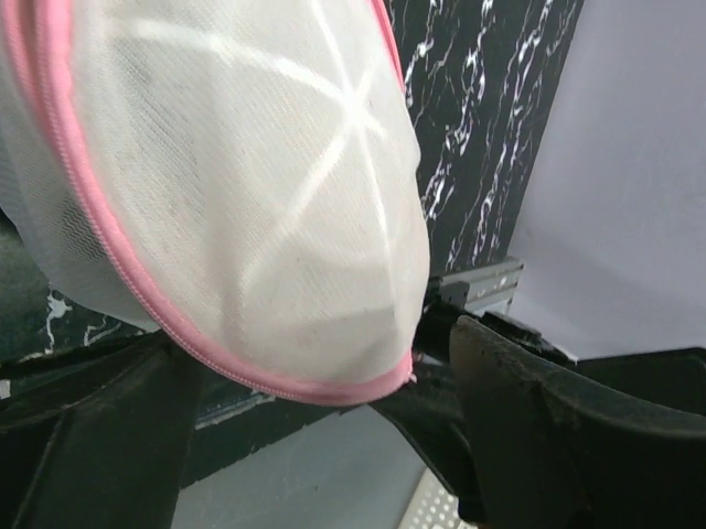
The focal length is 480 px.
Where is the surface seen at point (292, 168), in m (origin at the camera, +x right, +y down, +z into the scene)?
(-0.015, -0.024, 0.120)

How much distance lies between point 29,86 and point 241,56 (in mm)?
43

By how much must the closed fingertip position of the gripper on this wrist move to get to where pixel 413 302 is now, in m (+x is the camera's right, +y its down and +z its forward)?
(0.028, -0.006, 0.011)

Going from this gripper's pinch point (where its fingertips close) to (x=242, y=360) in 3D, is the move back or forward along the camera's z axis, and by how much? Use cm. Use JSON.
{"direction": "back", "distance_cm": 3.8}

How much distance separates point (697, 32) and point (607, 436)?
69.9 cm

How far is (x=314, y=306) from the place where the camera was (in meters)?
0.121

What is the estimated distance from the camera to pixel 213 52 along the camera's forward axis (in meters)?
0.104

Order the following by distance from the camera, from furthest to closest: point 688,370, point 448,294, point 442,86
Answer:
point 448,294 > point 442,86 > point 688,370

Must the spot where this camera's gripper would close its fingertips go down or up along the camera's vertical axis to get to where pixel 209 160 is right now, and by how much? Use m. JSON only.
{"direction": "up", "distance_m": 0.043}

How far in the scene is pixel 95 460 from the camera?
81 mm

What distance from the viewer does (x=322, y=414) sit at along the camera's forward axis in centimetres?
44.0

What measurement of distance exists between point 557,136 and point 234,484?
597 millimetres

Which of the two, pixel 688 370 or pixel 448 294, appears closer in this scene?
pixel 688 370

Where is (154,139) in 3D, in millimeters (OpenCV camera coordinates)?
(-43, -27, 101)

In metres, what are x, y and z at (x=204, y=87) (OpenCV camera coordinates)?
(-0.033, -0.039, 0.104)

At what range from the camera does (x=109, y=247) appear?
3.77 inches

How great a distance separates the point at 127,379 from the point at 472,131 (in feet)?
1.477

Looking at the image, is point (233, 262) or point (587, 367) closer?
point (233, 262)

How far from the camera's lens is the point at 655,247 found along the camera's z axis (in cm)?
62.3

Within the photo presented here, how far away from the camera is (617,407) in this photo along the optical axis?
0.259 ft

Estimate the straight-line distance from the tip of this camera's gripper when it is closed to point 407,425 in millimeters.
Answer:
67

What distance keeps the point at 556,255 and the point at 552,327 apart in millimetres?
109

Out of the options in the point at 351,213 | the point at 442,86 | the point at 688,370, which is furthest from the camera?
the point at 442,86

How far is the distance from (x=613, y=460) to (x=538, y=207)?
68.7 centimetres

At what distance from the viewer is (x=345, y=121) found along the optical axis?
0.427 feet

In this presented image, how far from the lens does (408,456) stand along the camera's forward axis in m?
0.661

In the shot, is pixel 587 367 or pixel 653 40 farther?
pixel 653 40
